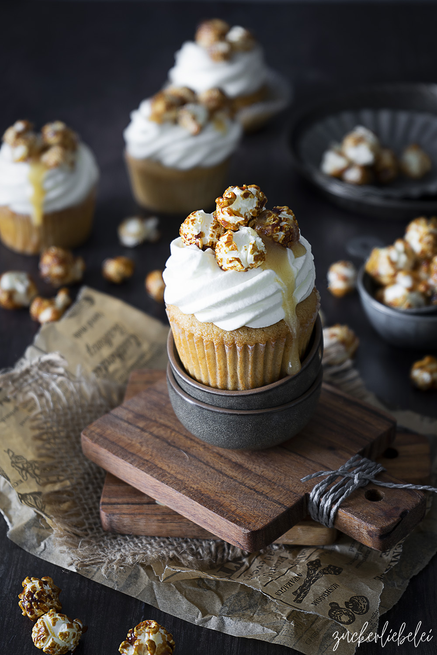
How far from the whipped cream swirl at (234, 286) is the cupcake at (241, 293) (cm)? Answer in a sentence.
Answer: The Euclidean distance from the cupcake at (241, 293) to the whipped cream swirl at (234, 286) measures 0.4 cm.
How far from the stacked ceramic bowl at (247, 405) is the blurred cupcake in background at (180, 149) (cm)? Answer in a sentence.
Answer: The Euclidean distance from the blurred cupcake in background at (180, 149) to the stacked ceramic bowl at (247, 405) measures 29.4 cm.
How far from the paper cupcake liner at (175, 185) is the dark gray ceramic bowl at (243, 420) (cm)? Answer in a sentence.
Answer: The Euclidean distance from the dark gray ceramic bowl at (243, 420) to the paper cupcake liner at (175, 185) measures 31.4 cm.
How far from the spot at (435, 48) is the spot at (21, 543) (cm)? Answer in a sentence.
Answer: The Euclidean distance from the spot at (21, 543) to the spot at (435, 48) measures 67.7 cm.
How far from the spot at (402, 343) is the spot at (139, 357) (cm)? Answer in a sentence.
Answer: The Euclidean distance from the spot at (139, 357) to the spot at (402, 343) measures 15.3 cm.
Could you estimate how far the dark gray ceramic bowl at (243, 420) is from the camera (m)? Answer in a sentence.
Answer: From the viewpoint of this photo, the dark gray ceramic bowl at (243, 420) is 0.476 m away.
